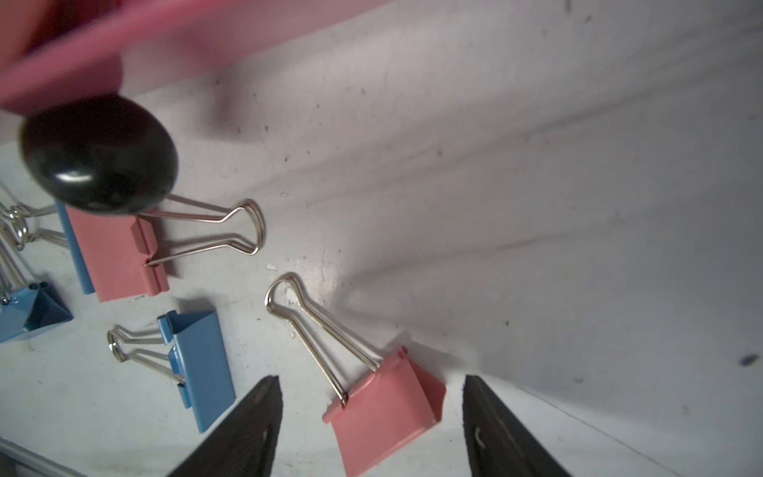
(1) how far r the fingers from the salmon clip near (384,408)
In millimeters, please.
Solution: 12 mm
